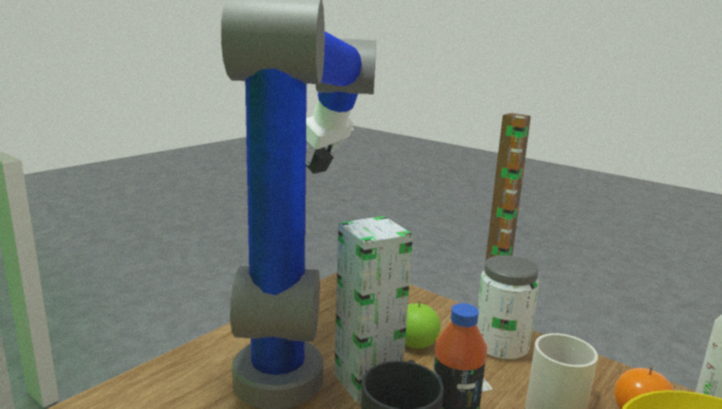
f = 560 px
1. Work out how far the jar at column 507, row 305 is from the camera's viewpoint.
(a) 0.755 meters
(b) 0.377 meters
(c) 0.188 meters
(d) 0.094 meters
a
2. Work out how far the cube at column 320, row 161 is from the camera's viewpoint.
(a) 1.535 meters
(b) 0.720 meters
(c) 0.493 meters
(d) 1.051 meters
d
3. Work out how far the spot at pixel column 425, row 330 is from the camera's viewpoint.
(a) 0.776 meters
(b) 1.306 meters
a
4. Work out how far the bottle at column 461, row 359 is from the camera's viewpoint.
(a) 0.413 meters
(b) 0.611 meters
b
